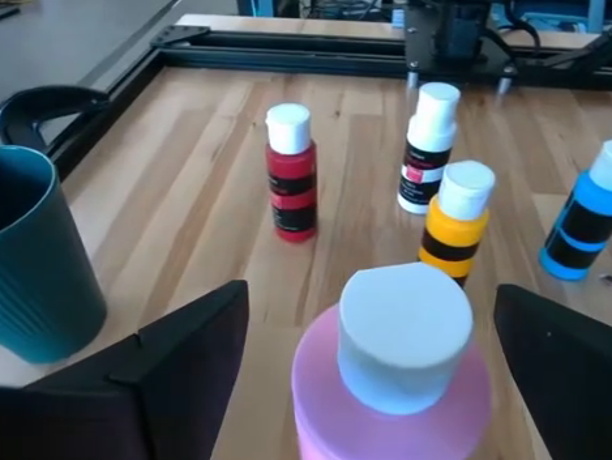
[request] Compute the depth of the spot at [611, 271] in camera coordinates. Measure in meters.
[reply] 0.286 meters
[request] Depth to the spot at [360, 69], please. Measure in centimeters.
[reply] 51.2 centimeters
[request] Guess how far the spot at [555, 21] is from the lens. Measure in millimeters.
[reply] 1574 millimeters
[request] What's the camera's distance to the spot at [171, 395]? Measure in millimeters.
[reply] 68 millimeters
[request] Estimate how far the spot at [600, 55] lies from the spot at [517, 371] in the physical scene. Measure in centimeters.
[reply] 51.3 centimeters
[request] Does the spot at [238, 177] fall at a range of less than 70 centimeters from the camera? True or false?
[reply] true
